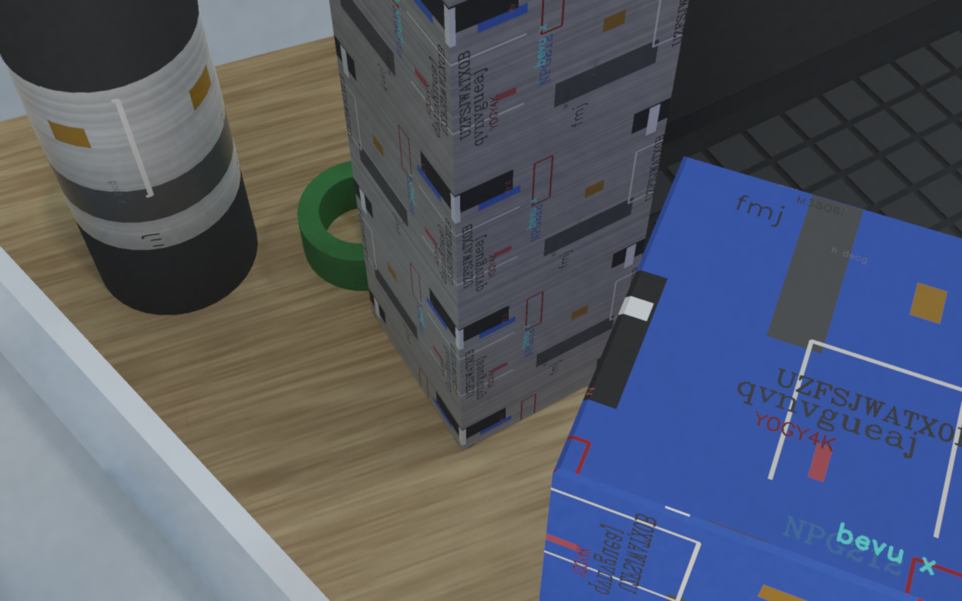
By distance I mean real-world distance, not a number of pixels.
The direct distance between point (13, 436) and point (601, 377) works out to 298 mm.
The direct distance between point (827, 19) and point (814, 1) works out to 13 mm.
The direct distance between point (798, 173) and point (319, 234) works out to 183 mm.
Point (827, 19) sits 477 mm from the camera.
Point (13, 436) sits 408 mm from the camera.
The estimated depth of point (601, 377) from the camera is 169 mm.
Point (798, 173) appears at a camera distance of 460 mm.
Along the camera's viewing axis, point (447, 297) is 340 mm out.
